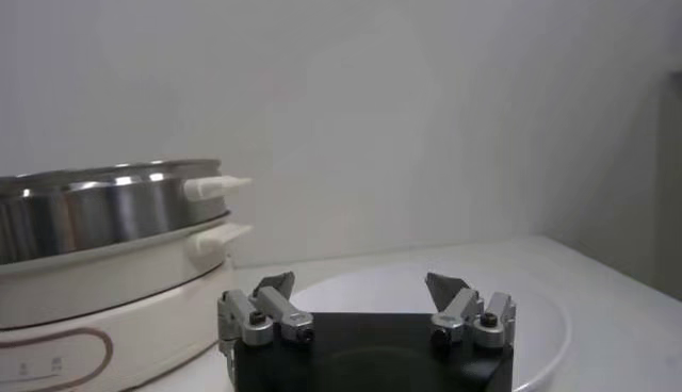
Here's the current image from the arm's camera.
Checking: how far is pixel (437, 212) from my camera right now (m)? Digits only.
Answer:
0.70
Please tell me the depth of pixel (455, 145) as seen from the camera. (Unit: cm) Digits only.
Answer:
68
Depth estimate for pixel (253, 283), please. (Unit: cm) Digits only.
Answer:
64
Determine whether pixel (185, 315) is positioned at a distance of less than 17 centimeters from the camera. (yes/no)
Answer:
No.
